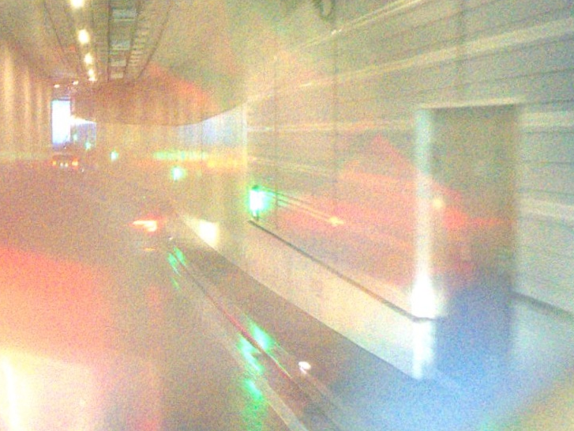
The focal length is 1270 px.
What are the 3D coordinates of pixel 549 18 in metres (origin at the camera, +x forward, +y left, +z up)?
(7.85, -1.56, 1.12)

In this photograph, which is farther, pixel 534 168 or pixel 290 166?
pixel 290 166

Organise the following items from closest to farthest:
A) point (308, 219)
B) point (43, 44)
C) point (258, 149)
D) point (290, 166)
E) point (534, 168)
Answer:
point (534, 168)
point (308, 219)
point (290, 166)
point (258, 149)
point (43, 44)

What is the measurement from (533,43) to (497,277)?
1481mm

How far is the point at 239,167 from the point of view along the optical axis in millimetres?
25306

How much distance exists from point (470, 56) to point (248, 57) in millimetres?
14225

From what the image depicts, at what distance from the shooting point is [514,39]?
27.9 ft

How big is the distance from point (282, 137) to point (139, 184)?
466cm

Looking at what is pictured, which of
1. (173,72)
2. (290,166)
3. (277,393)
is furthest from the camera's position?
(173,72)

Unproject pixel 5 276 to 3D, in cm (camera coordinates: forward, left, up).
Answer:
(2231, 500, -103)

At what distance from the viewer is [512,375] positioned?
841cm

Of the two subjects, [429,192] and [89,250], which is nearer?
[429,192]

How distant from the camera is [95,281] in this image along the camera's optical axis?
74.6 feet

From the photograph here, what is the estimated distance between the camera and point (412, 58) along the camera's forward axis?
11.0 metres

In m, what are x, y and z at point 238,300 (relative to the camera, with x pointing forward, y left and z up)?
(18.76, 0.73, -1.18)

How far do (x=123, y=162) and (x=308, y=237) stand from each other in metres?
6.88

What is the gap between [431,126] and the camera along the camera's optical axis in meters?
10.9

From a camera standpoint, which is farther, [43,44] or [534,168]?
[43,44]

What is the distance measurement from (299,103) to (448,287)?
22.5 ft

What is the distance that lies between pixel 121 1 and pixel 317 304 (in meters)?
9.61

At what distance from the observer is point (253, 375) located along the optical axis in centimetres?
1148

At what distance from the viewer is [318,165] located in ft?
52.7

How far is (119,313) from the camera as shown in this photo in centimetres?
2279
